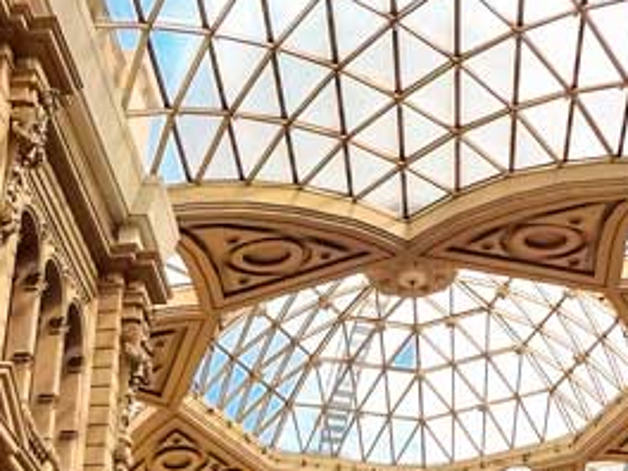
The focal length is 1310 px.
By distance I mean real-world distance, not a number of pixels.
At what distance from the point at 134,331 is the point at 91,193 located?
308cm

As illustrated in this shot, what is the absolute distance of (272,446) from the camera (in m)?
45.1

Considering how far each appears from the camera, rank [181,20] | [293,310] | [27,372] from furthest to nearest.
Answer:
[293,310] > [181,20] > [27,372]

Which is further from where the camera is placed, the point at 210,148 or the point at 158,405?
the point at 158,405

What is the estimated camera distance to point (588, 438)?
4219 centimetres

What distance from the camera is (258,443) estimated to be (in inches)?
1738

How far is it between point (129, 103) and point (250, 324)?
1506cm

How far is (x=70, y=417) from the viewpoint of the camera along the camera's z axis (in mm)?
22777

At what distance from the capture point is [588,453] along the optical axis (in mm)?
42460

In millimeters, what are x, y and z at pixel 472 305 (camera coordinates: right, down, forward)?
(5356, 2383, 44126)

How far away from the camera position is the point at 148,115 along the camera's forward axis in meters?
28.8

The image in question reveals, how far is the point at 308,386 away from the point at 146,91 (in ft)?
62.4

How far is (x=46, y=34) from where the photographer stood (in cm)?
1958

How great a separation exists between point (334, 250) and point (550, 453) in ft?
45.6

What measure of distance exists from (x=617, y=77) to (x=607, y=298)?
767cm

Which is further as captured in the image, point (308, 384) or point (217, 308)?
point (308, 384)

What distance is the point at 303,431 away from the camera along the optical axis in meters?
46.1

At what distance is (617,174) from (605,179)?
0.97ft

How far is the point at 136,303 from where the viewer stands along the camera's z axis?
84.8 feet

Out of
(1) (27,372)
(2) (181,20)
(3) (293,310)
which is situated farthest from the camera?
(3) (293,310)

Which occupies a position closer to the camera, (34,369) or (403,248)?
(34,369)

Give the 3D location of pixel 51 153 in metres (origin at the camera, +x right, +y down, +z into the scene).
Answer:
(-4.31, -1.33, 21.73)

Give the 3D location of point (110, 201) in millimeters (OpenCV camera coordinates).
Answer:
(-3783, -624, 24576)
